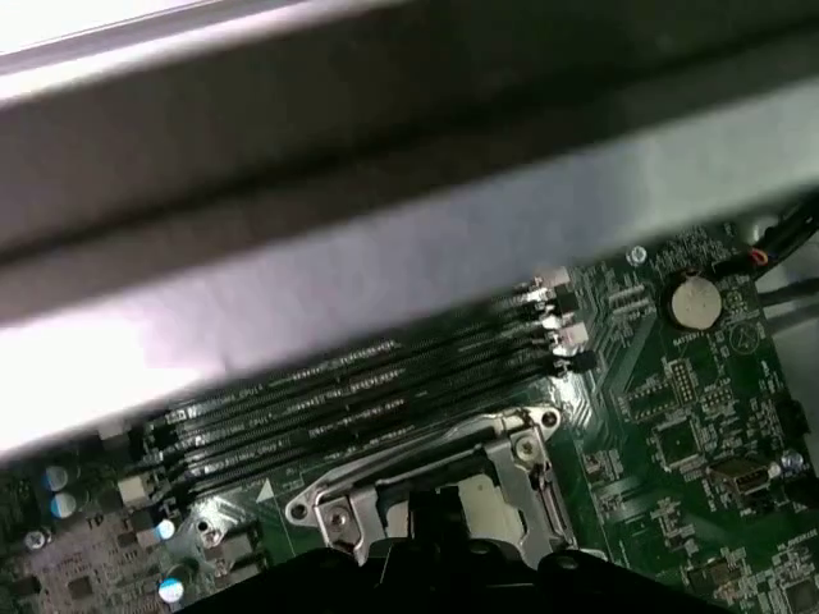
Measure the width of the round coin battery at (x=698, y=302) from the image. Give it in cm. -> 2.0 centimeters
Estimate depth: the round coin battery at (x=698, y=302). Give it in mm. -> 186 millimeters
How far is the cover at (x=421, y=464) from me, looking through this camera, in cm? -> 17.6 centimeters
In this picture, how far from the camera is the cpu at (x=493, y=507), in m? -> 0.174 meters
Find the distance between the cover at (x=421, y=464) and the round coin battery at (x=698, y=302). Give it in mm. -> 117 millimeters
